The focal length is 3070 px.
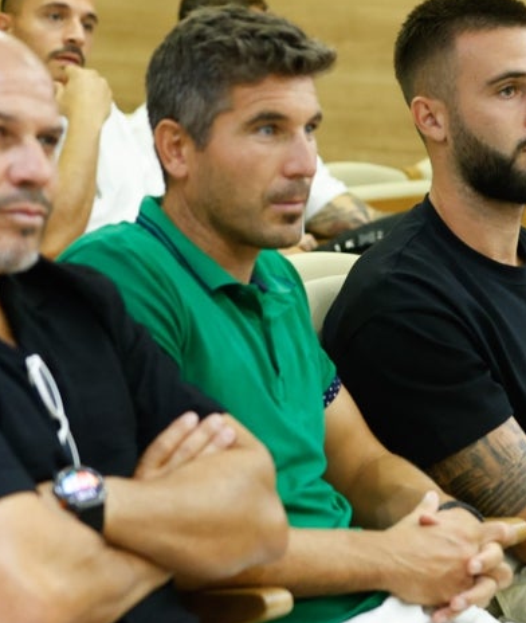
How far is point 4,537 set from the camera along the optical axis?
2657 millimetres

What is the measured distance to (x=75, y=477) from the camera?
2.90 m

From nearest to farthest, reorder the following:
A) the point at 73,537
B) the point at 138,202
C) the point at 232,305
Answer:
the point at 73,537, the point at 232,305, the point at 138,202

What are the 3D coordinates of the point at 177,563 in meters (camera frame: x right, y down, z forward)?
(-0.08, 0.24, 2.98)

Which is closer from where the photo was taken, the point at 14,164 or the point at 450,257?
the point at 14,164

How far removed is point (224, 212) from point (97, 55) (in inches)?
266

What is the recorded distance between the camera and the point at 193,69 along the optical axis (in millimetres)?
3889

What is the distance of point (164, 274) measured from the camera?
3.70m

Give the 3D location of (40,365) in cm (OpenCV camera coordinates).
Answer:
(-22, 5, 304)

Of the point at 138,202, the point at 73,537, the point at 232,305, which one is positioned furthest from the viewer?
the point at 138,202

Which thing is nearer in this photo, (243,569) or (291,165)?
(243,569)

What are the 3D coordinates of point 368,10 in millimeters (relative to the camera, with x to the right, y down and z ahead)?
(347, -991, 10115)

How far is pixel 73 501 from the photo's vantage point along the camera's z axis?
9.42 ft

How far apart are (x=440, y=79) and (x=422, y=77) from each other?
0.21ft

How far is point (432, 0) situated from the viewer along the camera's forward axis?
4680 millimetres

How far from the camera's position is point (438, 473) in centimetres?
420

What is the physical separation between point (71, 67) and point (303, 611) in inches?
155

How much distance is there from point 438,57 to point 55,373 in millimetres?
1676

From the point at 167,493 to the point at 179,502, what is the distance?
0.01 metres

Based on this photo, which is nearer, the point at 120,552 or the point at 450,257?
the point at 120,552

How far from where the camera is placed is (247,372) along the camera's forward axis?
3.67m

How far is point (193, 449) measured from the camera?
3.19 m
